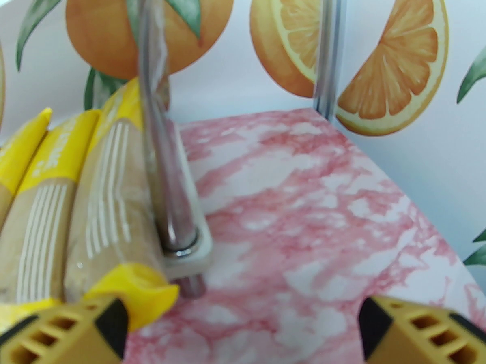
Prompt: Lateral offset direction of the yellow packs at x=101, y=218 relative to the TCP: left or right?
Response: Left

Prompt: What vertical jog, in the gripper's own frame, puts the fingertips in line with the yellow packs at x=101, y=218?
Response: Up 20 mm

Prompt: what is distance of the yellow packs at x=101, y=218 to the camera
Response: 112 mm

